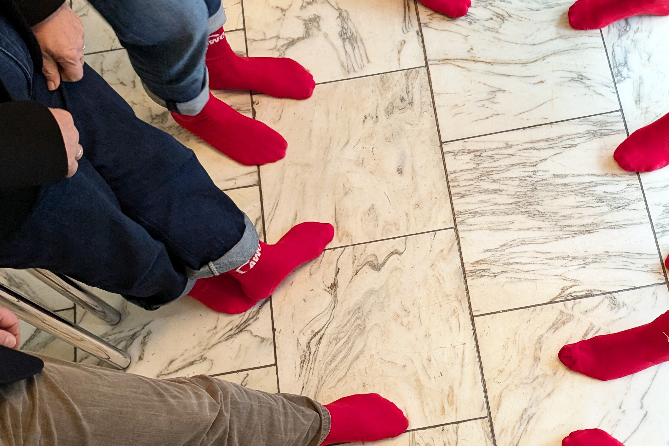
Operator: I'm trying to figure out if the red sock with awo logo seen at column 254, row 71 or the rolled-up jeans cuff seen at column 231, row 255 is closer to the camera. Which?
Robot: the rolled-up jeans cuff
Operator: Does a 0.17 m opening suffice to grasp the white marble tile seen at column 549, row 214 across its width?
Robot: no
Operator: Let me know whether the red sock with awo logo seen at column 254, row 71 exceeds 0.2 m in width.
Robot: no
